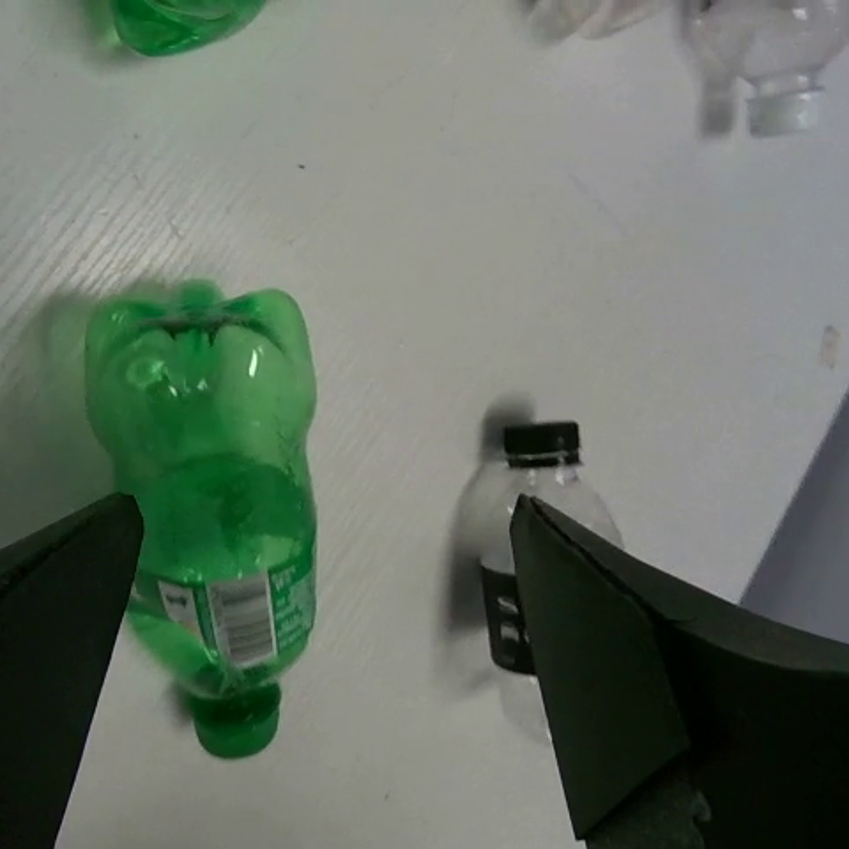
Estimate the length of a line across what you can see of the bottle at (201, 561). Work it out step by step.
Physical span ~ 15.4 cm
Edge pixels: (198, 281), (204, 747)
Span in pixels = sqrt((204 - 198)**2 + (747 - 281)**2) = 466 px
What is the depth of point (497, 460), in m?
0.309
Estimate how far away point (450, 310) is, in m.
0.279
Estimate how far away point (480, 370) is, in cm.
29.4
